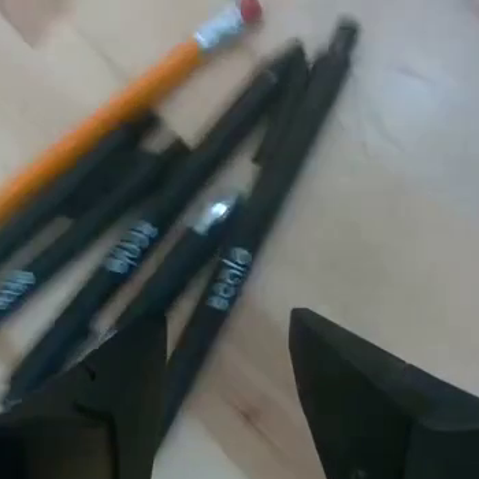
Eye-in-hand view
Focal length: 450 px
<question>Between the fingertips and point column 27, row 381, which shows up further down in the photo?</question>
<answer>Point column 27, row 381.</answer>
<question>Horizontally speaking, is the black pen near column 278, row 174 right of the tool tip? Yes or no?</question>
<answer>Yes.</answer>
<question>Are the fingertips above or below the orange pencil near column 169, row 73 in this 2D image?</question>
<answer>Below.</answer>
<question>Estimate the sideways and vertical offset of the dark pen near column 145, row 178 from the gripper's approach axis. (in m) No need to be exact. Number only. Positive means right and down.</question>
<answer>(-0.02, -0.03)</answer>
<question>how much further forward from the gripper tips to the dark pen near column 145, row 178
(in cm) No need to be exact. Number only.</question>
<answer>4</answer>
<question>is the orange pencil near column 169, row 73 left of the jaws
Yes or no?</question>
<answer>Yes.</answer>
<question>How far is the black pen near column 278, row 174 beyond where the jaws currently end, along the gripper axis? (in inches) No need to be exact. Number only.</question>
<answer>1</answer>
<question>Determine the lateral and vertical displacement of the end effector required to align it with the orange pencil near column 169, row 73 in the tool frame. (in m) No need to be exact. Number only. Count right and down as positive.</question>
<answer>(-0.02, -0.06)</answer>
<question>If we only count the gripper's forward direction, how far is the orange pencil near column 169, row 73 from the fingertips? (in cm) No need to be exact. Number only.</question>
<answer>5</answer>
